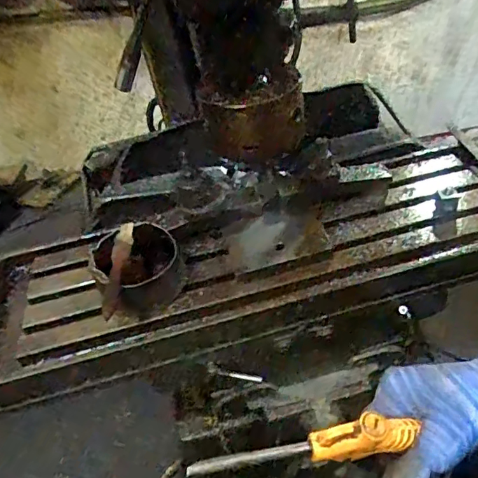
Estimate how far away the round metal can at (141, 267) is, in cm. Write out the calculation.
Edges: (140, 222), (140, 317)
True span: about 11.8 cm
Apparent span = 317 - 222 = 95 px
Focal length: about 490 px
Depth = focal length * true span / apparent span = 490 * 11.8 / 95 = 60.9 cm
